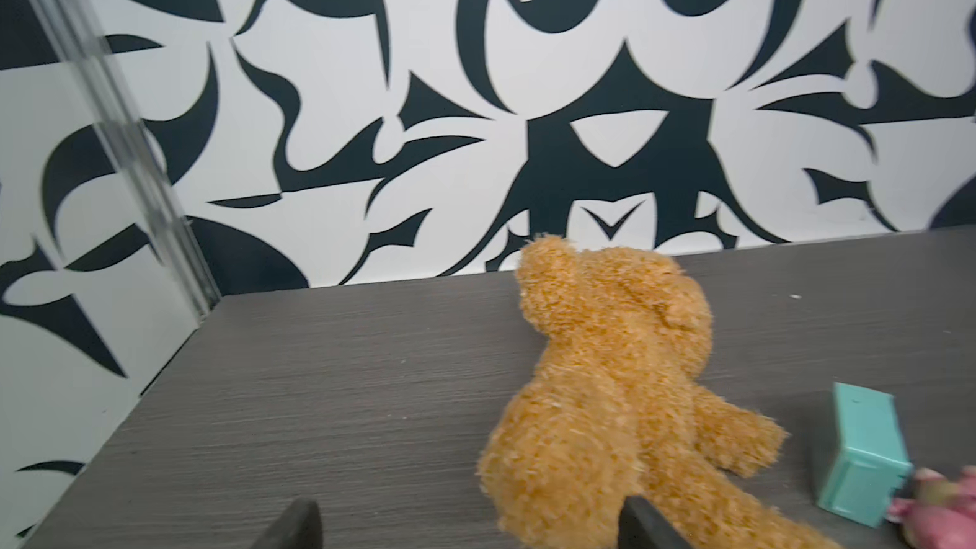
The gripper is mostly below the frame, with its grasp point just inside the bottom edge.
* **the teddy bear at x=612, y=428 L-R distance from jaws:** Right 2.5 inches
* **the teddy bear at x=612, y=428 forward offset from the fingertips along the tool axis:** 2.6 inches
